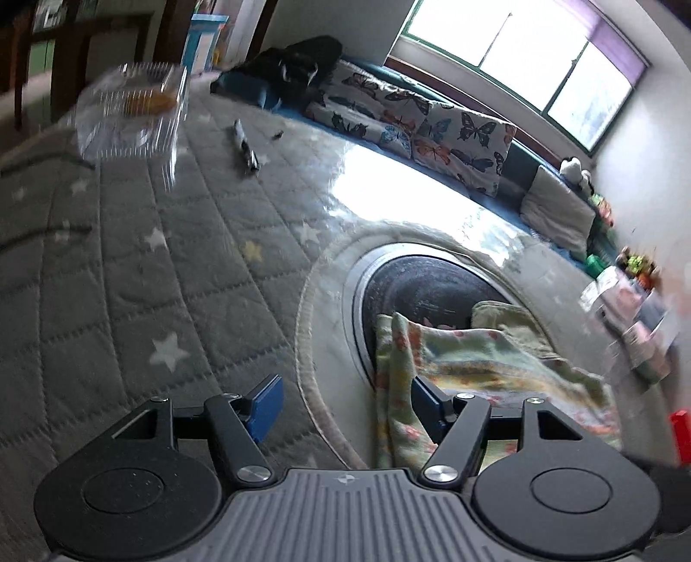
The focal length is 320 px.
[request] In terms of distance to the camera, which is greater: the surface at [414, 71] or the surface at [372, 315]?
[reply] The surface at [414, 71]
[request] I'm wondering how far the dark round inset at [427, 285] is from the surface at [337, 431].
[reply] 18 cm
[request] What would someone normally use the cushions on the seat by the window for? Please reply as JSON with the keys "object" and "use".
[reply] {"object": "cushions", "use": "making a seat more comfortable to sit on or lean against"}
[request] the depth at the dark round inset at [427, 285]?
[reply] 30 cm
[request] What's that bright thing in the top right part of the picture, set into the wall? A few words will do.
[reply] A window
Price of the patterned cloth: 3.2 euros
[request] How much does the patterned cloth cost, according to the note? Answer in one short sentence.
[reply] The patterned cloth costs 3.2 euros.
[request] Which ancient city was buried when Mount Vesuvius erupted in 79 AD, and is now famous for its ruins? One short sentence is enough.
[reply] The city was Pompeii.
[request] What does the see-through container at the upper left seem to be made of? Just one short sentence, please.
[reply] It seems to be made of clear plastic.
